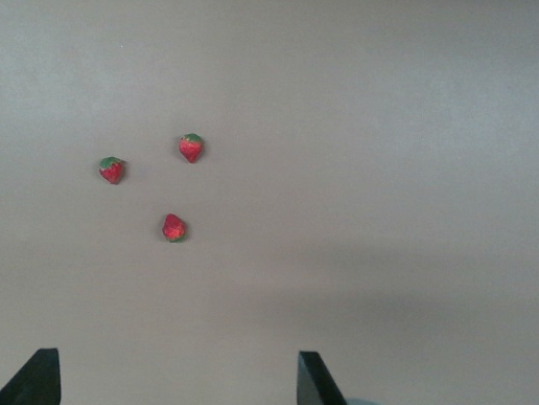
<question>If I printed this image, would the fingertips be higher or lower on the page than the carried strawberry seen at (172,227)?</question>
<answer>The fingertips are lower in the image.</answer>
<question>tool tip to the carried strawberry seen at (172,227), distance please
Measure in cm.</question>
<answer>Estimated at 40.0 cm.</answer>
